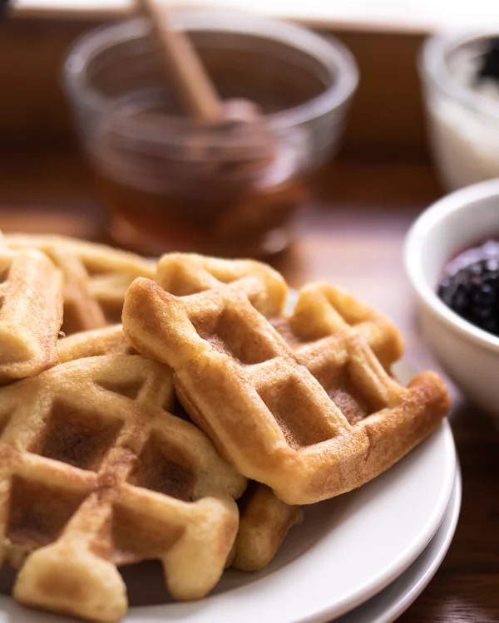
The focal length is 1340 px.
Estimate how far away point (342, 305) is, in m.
0.407
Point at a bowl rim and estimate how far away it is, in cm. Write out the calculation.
Location: (233, 25)
Opposite edges: (71, 45), (358, 67)
Span in the image = sqrt((358 - 71)^2 + (67 - 45)^2) = 288 px
True span: about 11.4 cm
Distance from the camera = focal length * true span / span in the image = 1340 * 11.4 / 288 = 53.0 cm
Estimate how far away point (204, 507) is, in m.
0.349
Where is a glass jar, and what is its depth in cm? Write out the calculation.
Location: (198, 157)
Opposite edges: (88, 152), (348, 105)
Span in the image = sqrt((348 - 88)^2 + (152 - 105)^2) = 264 px
True span: about 9.9 cm
Distance from the camera = focal length * true span / span in the image = 1340 * 9.9 / 264 = 50.2 cm
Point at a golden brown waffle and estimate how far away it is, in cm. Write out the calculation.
Location: (283, 374)
Opposite edges: (133, 284), (407, 451)
Span in the image = sqrt((407 - 133)^2 + (451 - 284)^2) = 321 px
True span: about 8.9 cm
Distance from the camera = focal length * true span / span in the image = 1340 * 8.9 / 321 = 37.2 cm
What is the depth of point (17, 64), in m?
0.548
